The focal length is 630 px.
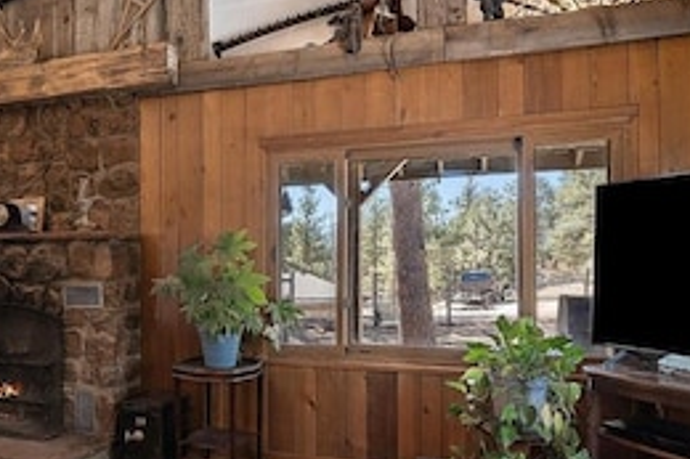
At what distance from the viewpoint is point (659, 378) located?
2806mm

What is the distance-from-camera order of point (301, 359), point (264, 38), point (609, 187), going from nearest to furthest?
point (609, 187) < point (301, 359) < point (264, 38)

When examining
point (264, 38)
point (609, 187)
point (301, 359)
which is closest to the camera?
point (609, 187)

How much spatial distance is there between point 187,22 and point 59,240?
1.60 m

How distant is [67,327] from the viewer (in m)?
3.82

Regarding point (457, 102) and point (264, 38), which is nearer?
point (457, 102)

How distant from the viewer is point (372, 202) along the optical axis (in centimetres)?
376

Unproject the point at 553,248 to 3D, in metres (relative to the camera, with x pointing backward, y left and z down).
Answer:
(-3.49, -1.07, 0.11)

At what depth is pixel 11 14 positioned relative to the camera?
13.9ft

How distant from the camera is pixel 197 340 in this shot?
13.0 feet

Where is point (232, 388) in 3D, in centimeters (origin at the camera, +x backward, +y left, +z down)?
(-342, 66, 90)

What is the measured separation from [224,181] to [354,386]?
1.47 m

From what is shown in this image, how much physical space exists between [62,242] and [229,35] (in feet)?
7.11

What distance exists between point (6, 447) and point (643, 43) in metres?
4.11

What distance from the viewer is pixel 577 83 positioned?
3426 mm

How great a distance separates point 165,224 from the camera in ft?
13.1

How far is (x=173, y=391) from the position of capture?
390 cm

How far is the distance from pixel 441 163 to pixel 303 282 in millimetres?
1059

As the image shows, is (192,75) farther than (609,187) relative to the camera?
Yes

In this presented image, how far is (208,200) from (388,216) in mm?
1133

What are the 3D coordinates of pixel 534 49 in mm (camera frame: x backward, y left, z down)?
(-3431, -937, -914)

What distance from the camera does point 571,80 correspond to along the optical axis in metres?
3.43
